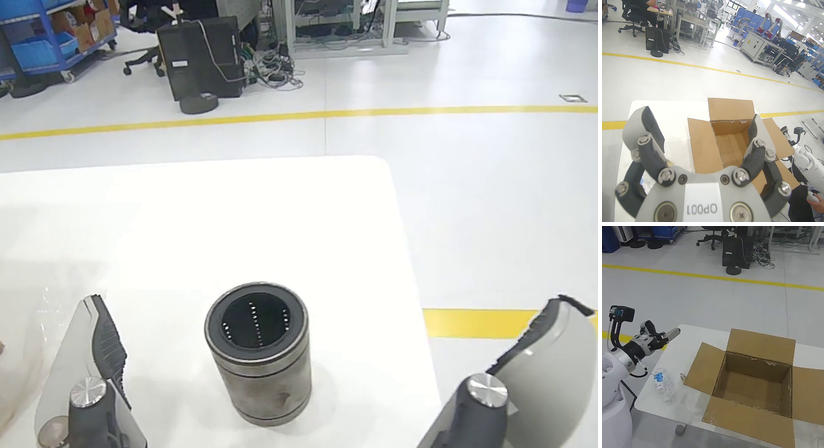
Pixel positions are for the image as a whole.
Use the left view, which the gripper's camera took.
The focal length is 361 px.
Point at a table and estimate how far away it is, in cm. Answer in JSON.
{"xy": [224, 219], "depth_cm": 35.9}
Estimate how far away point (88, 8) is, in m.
3.446
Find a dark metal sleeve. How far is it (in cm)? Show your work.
Pixel: (258, 354)
Edges: (213, 357), (309, 352)
Span in the image = √((309 − 213)² + (357 − 352)²) = 96 px
Real span ≈ 4.6 cm
Distance = focal length × real span ÷ span in the image = 361 × 4.6 ÷ 96 = 17.3 cm
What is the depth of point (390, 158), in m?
1.599
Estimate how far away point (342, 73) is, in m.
2.505
